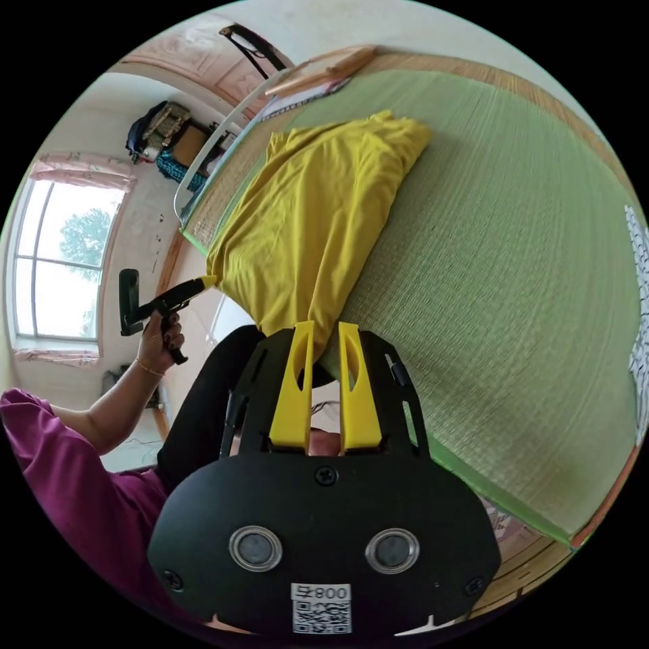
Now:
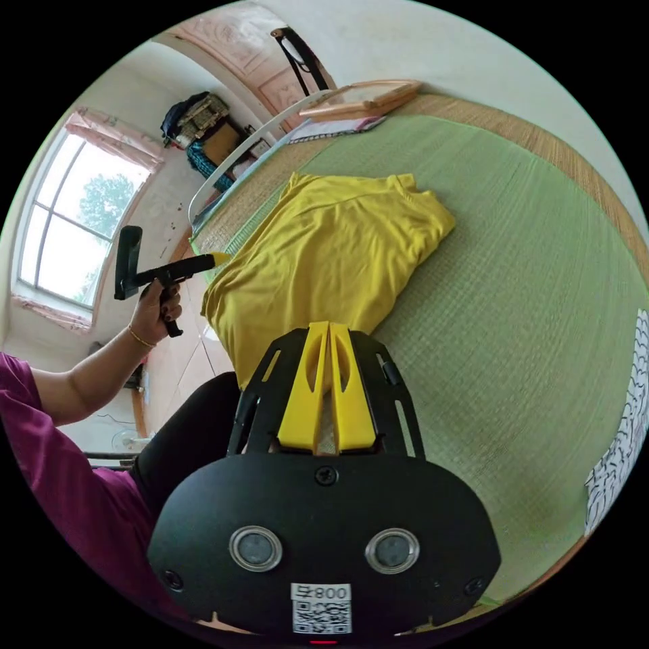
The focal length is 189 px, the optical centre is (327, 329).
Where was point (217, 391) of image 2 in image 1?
[234, 344]
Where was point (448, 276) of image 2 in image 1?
[442, 178]
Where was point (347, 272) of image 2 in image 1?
[347, 192]
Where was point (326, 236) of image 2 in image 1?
[320, 171]
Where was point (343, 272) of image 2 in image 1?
[343, 193]
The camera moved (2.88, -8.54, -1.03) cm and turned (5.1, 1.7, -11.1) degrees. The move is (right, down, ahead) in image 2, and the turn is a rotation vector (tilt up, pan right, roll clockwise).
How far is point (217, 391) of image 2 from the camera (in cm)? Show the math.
Same point in image 1: (234, 344)
Lens distortion: too large to triangulate
Estimated depth ≈ 27.8 cm
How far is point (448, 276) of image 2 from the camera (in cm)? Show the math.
Same point in image 1: (442, 178)
Lens distortion: too large to triangulate
Estimated depth ≈ 20.7 cm
